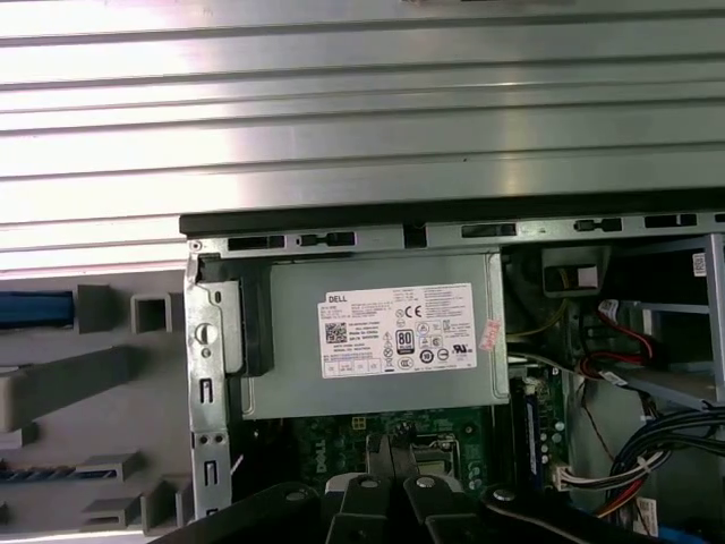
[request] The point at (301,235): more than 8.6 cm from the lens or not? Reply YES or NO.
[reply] YES
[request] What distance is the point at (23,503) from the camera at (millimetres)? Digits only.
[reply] 361
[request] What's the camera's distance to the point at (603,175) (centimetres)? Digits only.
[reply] 38.5
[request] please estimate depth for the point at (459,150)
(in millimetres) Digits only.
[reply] 384
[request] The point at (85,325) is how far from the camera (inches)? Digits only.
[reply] 13.3
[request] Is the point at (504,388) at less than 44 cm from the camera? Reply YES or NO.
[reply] YES
